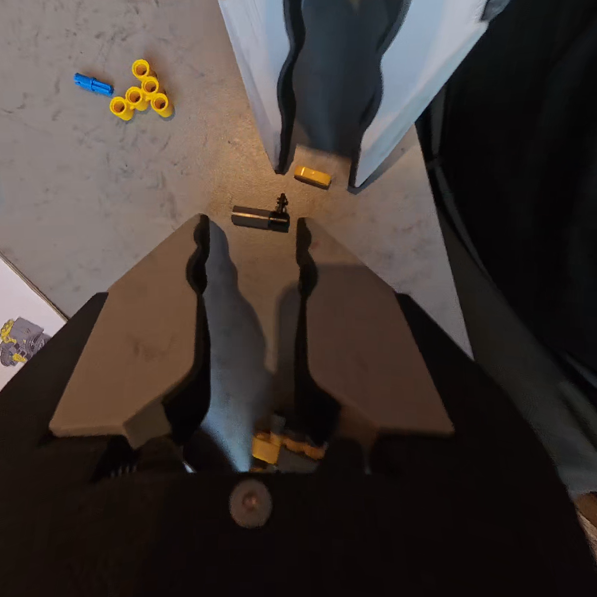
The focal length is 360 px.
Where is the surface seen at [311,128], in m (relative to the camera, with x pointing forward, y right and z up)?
(0.146, 0.004, 0.074)

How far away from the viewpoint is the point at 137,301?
8.7cm

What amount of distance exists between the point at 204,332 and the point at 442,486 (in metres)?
0.054

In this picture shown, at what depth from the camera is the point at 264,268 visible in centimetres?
15.7

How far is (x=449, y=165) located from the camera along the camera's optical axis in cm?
23.2

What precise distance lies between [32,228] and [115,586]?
16.0cm

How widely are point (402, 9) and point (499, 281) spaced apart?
188 mm

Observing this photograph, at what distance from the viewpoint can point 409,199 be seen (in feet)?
0.504

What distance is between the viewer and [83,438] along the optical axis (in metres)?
0.061

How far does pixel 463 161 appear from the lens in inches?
8.71

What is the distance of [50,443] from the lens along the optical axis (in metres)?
0.059

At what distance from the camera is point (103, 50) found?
13.5 cm

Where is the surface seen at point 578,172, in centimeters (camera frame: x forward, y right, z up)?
(16.8, 12.0, 5.7)

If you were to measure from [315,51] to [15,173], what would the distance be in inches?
5.73

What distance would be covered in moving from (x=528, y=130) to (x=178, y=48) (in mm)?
170

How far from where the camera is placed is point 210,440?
0.559 feet

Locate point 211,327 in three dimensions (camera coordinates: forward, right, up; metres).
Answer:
(0.161, -0.041, -0.012)
